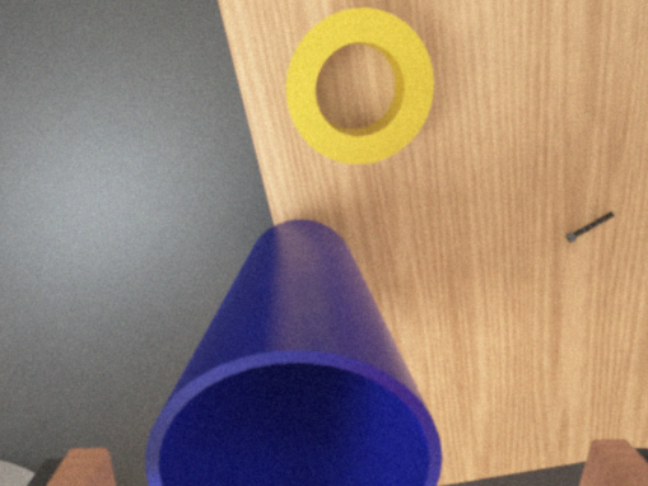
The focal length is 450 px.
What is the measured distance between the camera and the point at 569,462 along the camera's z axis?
0.259 m

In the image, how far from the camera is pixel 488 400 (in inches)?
9.42

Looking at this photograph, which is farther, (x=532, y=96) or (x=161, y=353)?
(x=161, y=353)

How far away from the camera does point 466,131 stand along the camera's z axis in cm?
18.4

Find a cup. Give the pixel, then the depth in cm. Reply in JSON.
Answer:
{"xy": [295, 402], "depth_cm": 16.2}

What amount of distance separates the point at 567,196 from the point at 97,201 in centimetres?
20.4

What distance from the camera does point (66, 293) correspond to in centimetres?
20.6

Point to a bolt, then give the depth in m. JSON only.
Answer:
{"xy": [588, 227], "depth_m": 0.199}

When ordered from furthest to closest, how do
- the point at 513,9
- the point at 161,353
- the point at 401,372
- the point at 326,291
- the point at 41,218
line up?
1. the point at 161,353
2. the point at 41,218
3. the point at 513,9
4. the point at 326,291
5. the point at 401,372

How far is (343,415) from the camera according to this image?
0.152 metres

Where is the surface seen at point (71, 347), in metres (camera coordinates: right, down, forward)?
(-0.123, 0.051, 0.217)

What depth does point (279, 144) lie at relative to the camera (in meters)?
0.183

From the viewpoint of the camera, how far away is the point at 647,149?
0.623 ft

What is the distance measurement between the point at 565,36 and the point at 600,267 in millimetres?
106

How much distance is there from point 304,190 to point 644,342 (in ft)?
0.629

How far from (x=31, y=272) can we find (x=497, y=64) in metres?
0.218

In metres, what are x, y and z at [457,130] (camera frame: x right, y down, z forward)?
(0.055, -0.046, 0.184)

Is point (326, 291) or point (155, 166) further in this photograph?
point (155, 166)

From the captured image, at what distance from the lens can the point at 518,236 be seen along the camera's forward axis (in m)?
0.203
